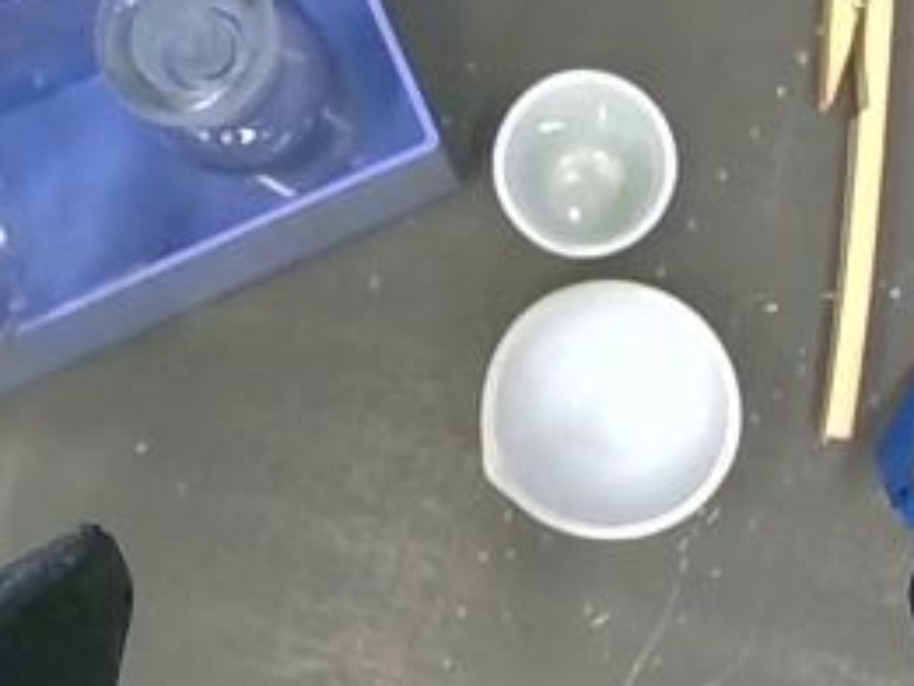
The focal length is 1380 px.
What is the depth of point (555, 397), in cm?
35.5
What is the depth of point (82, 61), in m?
0.36
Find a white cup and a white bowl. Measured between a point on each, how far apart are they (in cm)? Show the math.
White cup: at (590, 152), depth ~ 35.5 cm
White bowl: at (611, 390), depth ~ 35.5 cm
Gap across the image ~ 6.2 cm
Depth gap = 35.5 - 35.5 = 0.0 cm
Total distance = sqrt(gap across the image**2 + depth gap**2) = sqrt(6.2**2 + 0.0**2) = 6.2 cm
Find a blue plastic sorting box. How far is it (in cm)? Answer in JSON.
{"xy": [138, 232], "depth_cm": 37.4}
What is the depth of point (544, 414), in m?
0.35
